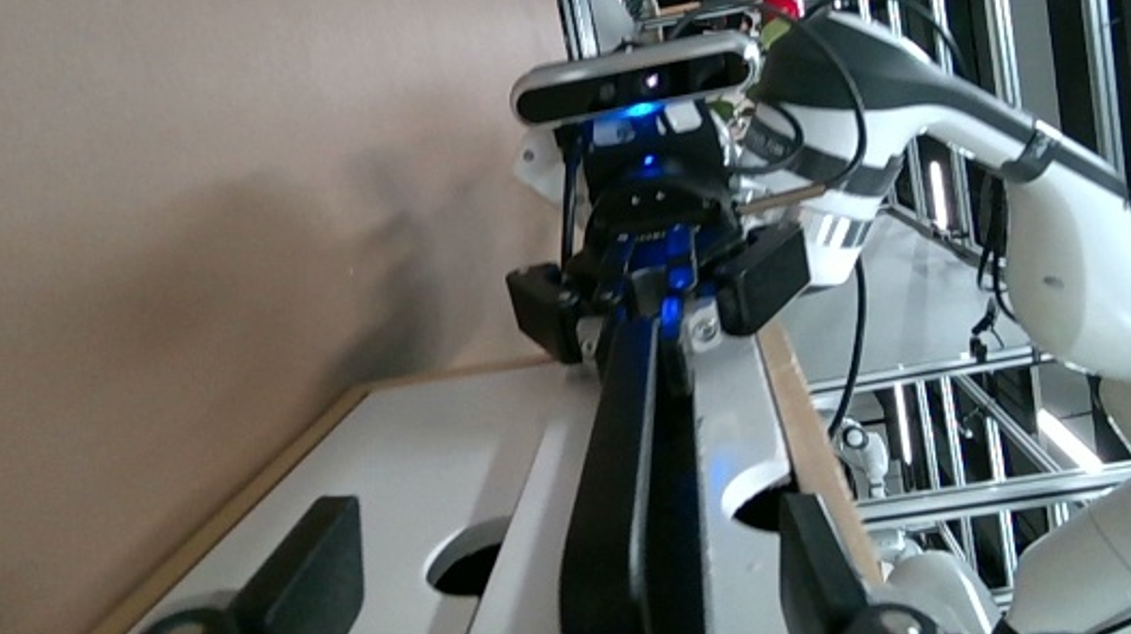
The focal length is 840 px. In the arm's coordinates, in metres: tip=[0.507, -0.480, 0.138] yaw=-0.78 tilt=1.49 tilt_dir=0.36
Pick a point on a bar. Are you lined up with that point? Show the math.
Bar: pixel (631, 497)
Going straight down, the gripper lands at: (571, 522)
Gap right in the picture ≈ -0.005 m (measured parallel to the ground, though from here the point appears right of the landing spot)
Gap up in the picture ≈ -0.001 m
Picture right, in the arm's axes = (cos(yaw), sin(yaw)) = (cos(-0.78), sin(-0.78)) = (0.711, -0.703)
Picture up, in the arm's axes = (-sin(yaw), cos(yaw)) = (0.703, 0.711)
Move = gap right · picture right + gap up · picture up = -0.005 · (0.711, -0.703) + (-0.001) · (0.703, 0.711) = (-0.004, 0.003) m
New position = tip + move = (0.507, -0.480) + (-0.004, 0.003) = (0.503, -0.477) m
Distance to move = √((-0.004)² + 0.003²) = 0.005 m
Lined up (within 0.02 m)? 0.005 < 0.02, so yes
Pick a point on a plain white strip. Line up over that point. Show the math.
Plain white strip: pixel (527, 564)
Going straight down, the gripper lands at: (571, 522)
Gap right in the picture ≈ 0.042 m (measured parallel to the ground, though from here the point appears left of the landing spot)
Gap up in the picture ≈ 0.025 m (measured parallel to the ground, though from here the point appears below the landing spot)
Picture right, in the arm's axes = (cos(yaw), sin(yaw)) = (cos(-0.78), sin(-0.78)) = (0.711, -0.703)
Picture up, in the arm's axes = (-sin(yaw), cos(yaw)) = (0.703, 0.711)
Move = gap right · picture right + gap up · picture up = 0.042 · (0.711, -0.703) + 0.025 · (0.703, 0.711) = (0.047, -0.012) m
New position = tip + move = (0.507, -0.480) + (0.047, -0.012) = (0.554, -0.492) m
Distance to move = √(0.047² + (-0.012)²) = 0.049 m
Already lined up (within 0.02 m)? 0.049 ≥ 0.02, so no
